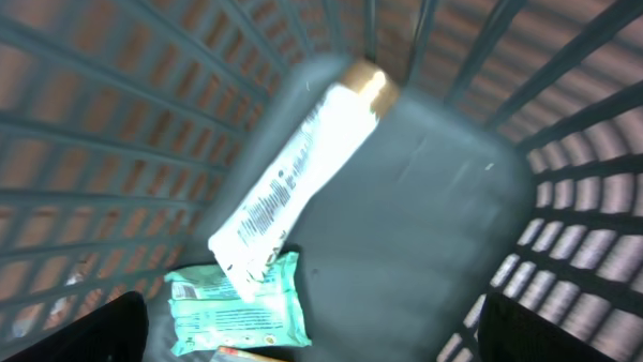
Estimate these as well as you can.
how far away is the teal pack near (x=219, y=320) from the camera in this shot -> 30.8 centimeters.
In which direction and by how much should the end effector translate sideways to align with the teal pack near (x=219, y=320)? -> 7.8 centimeters to the left.
